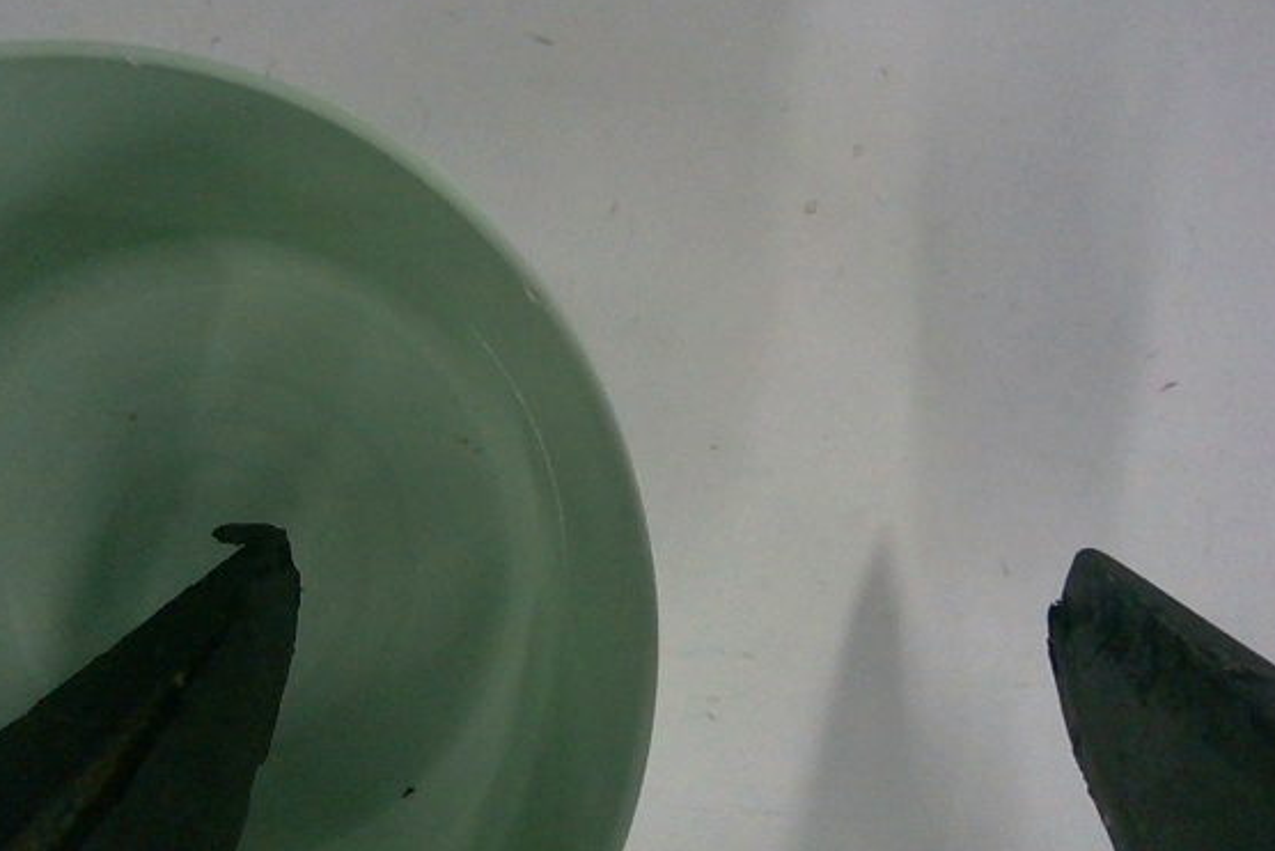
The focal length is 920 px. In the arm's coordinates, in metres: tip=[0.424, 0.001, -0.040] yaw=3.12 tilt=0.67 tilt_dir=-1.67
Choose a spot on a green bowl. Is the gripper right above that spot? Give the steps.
Green bowl: at (186, 409)
Spot straight below the gripper: (647, 546)
Error right in the image ~ -0.064 m
Error up in the image ~ 0.018 m
Image right, in the arm's axes = (cos(yaw), sin(yaw)) = (cos(3.12), sin(3.12)) = (-1.000, 0.022)
Image up, in the arm's axes = (-sin(yaw), cos(yaw)) = (-0.022, -1.000)
Move = error right * image right + error up * image up = -0.064 * (-1.000, 0.022) + 0.018 * (-0.022, -1.000) = (0.064, -0.019) m
Goal = tip + move = (0.424, 0.001) + (0.064, -0.019) = (0.488, -0.018) m
Length of the move = sqrt(0.064**2 + (-0.019)**2) = 0.067 m
Lined up (within 0.02 m)? 0.067 >= 0.02, so no
